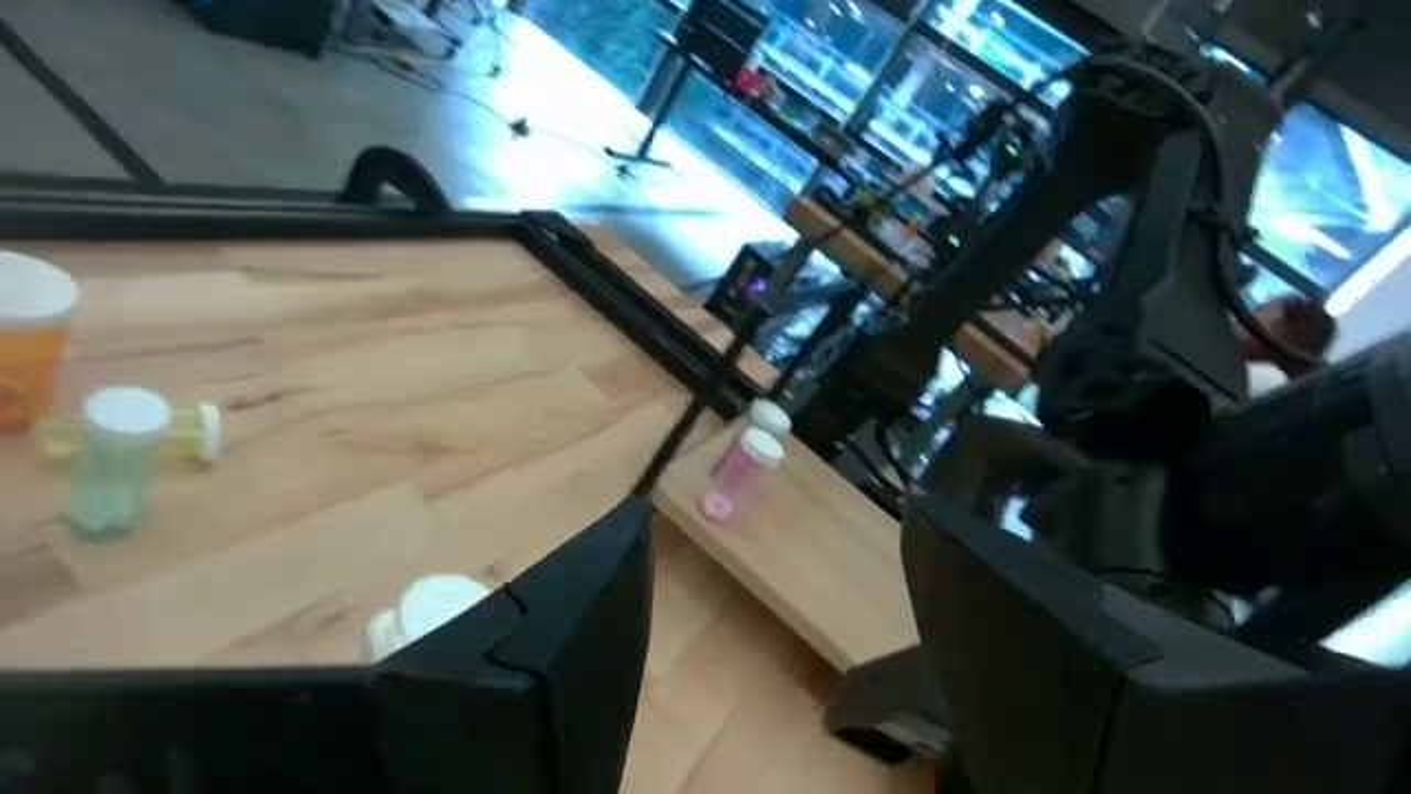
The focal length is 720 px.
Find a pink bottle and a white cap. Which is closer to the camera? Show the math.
Pink bottle: pixel (752, 459), depth: about 42.8 cm
White cap: pixel (36, 285), depth: about 28.0 cm
Depths: 28.0 < 42.8
Closer to the camera: white cap
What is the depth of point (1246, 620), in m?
0.23
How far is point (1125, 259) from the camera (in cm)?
32.8
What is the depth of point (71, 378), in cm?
33.4
